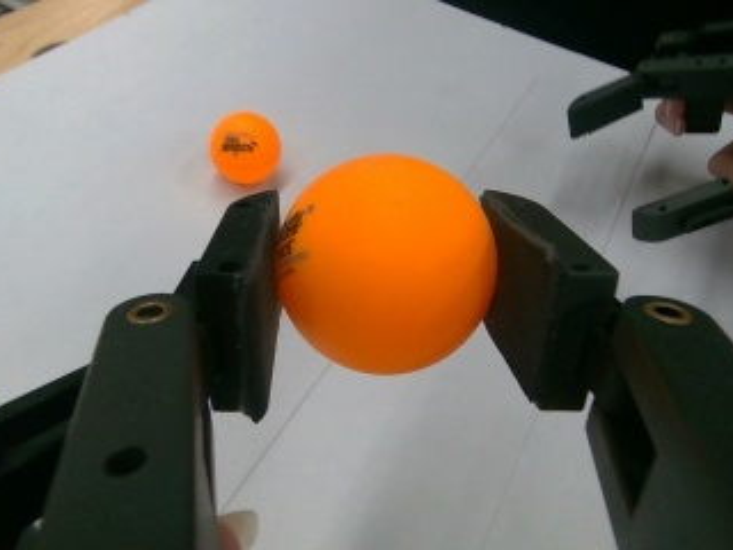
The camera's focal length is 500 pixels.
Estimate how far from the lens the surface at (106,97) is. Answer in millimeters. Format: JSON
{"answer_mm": 324}

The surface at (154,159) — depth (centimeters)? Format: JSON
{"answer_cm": 29.4}

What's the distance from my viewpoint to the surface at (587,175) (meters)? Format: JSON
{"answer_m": 0.336}

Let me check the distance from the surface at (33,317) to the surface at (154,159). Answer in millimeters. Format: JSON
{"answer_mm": 117}

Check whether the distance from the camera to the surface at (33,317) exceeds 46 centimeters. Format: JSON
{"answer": false}

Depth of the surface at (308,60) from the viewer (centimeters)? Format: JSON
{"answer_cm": 37.6}

